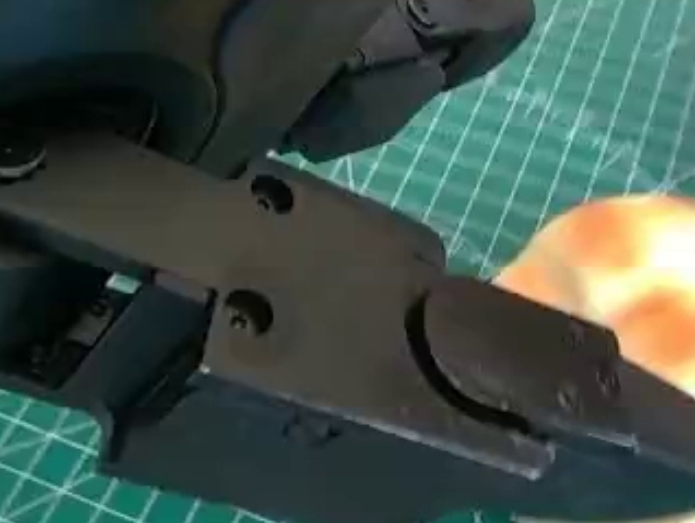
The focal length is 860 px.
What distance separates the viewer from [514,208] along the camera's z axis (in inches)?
8.62

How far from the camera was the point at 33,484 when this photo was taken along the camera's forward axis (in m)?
0.195

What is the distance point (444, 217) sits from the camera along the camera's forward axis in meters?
0.220

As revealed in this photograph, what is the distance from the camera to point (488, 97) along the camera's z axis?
0.239m

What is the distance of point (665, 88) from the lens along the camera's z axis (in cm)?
23.5

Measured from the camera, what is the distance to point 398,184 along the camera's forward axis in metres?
0.226

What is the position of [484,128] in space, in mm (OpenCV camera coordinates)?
(38, -37, 234)

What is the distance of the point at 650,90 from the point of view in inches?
9.26

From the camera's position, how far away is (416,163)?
23.0 cm

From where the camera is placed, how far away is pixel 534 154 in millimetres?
227
